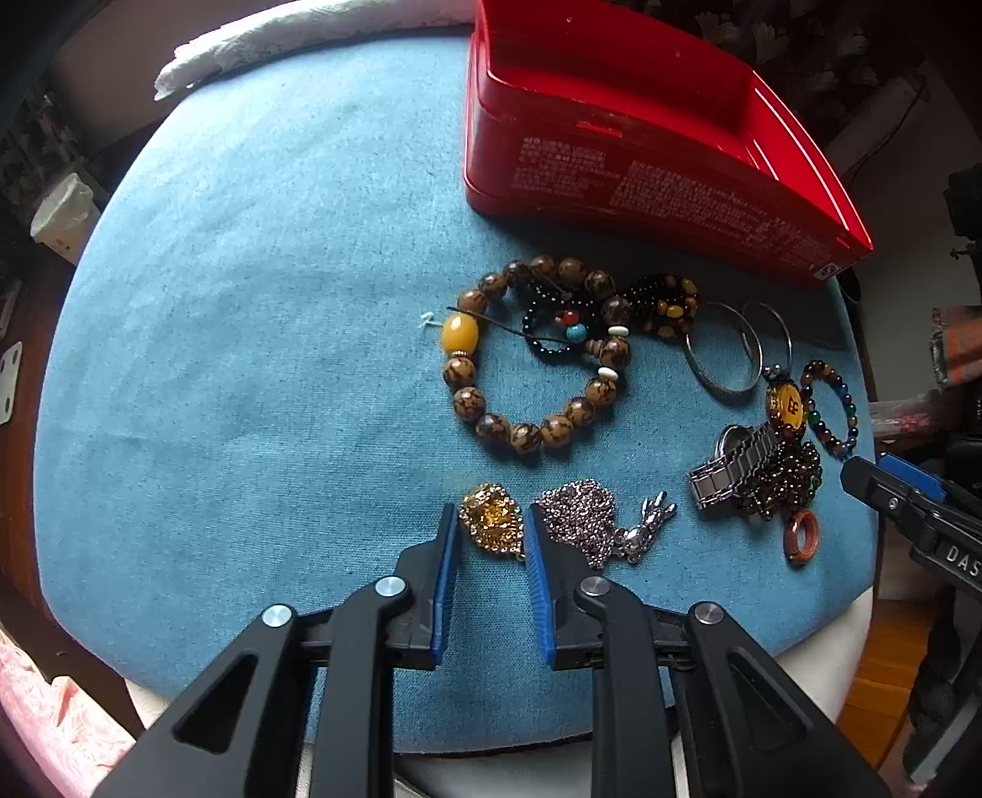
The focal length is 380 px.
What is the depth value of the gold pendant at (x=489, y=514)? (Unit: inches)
Roughly 4.8 in.
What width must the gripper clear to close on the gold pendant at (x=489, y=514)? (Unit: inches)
roughly 0.7 in
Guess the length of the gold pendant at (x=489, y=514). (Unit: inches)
Around 1.1 in, longest side.
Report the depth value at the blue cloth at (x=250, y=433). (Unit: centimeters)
Maybe 12.0 cm.
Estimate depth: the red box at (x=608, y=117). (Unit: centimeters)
That's 9.4 cm.
